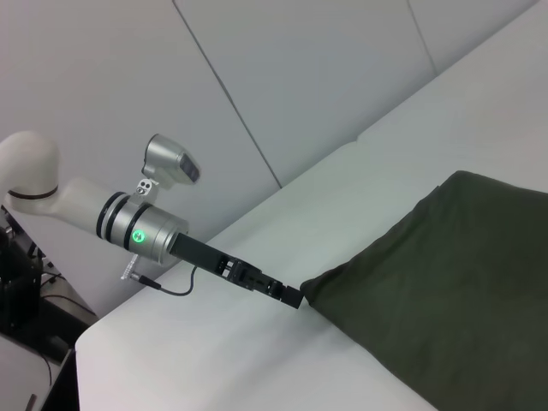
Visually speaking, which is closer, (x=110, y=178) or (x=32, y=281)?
(x=110, y=178)

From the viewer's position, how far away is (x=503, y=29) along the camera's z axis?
1.050m

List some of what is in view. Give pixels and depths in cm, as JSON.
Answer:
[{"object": "shirt", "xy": [445, 274], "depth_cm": 52.0}, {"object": "pale panelled wall", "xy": [300, 77], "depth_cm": 93.7}]

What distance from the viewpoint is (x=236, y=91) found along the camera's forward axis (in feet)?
2.952

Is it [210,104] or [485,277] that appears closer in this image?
[485,277]

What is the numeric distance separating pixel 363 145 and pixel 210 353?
48.0 centimetres

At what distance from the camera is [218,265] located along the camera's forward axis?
502mm

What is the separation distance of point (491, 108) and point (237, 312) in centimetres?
48.5

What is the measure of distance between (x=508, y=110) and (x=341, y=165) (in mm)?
278

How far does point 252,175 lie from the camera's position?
955mm

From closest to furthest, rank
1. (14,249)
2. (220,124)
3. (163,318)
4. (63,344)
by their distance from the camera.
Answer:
(163,318)
(220,124)
(14,249)
(63,344)

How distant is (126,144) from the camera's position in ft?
2.798

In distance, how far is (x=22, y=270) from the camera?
1652 mm

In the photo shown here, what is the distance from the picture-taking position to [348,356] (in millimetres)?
501

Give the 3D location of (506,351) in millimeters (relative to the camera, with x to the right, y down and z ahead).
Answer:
(177, 112, 408)

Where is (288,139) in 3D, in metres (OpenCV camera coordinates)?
(0.019, -0.125, 0.963)

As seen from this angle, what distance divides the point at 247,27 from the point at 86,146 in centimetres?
33.0

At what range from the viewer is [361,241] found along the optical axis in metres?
0.661
